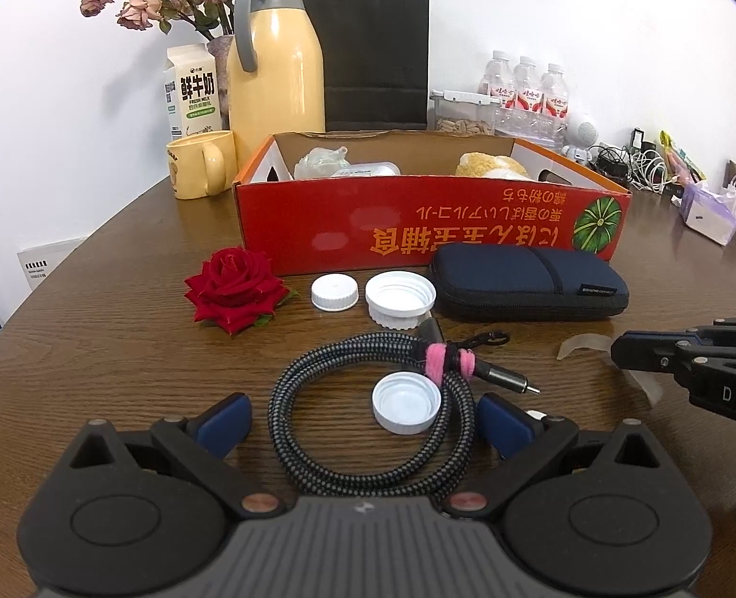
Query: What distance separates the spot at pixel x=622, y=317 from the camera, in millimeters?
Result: approximately 214 millimeters
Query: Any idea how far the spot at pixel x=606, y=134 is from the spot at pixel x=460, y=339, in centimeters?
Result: approximately 80.4 centimeters
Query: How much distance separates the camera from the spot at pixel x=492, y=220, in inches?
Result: approximately 9.5 inches
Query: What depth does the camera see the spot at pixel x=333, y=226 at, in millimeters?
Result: approximately 229 millimeters
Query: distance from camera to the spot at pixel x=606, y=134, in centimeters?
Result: approximately 64.4 centimeters
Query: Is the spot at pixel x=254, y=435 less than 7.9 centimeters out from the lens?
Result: no
